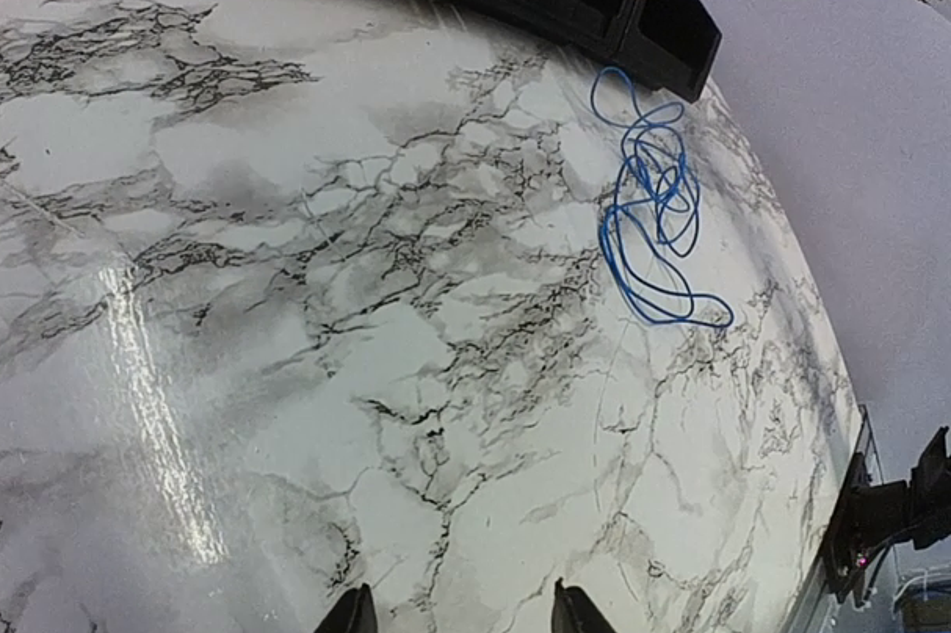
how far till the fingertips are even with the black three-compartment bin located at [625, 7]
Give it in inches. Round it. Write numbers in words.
twelve inches
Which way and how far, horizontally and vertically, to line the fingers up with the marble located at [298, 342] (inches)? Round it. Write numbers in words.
left by two inches and up by one inch
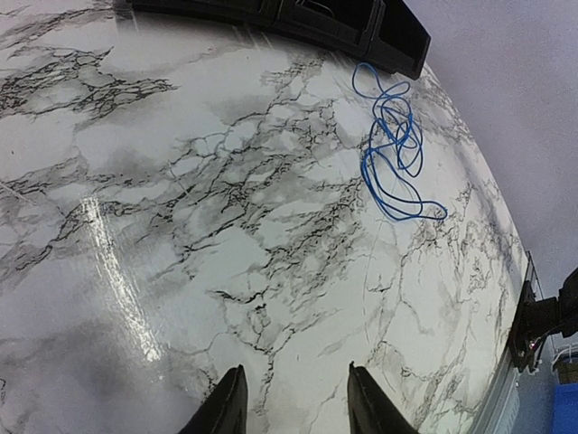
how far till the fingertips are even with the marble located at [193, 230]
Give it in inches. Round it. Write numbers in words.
three inches
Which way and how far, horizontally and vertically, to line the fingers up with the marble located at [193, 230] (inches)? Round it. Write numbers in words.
left by two inches and up by one inch
